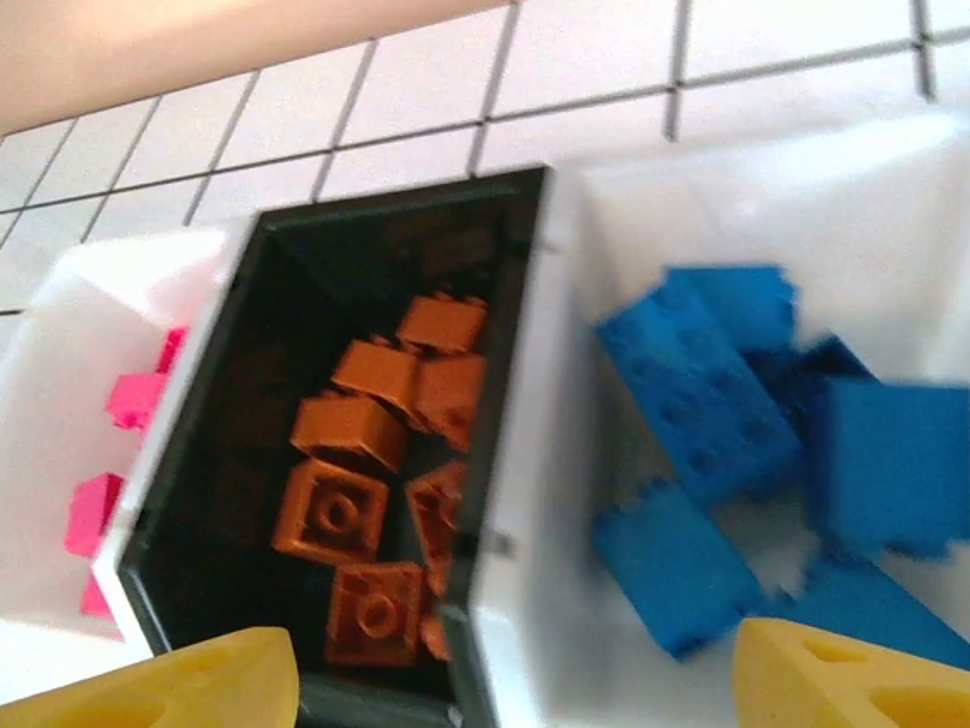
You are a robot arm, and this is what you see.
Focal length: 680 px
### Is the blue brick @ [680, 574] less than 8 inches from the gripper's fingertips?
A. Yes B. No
A

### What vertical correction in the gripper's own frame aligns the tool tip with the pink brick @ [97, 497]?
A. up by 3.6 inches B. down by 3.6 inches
B

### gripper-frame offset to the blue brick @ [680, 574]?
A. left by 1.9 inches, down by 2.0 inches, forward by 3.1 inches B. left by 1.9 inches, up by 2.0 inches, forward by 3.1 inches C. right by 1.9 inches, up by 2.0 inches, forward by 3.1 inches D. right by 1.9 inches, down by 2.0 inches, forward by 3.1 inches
D

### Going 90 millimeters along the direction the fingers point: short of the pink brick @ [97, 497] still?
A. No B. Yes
B

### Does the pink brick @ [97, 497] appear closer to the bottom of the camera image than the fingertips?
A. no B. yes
A

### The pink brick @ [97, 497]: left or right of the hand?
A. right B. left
B

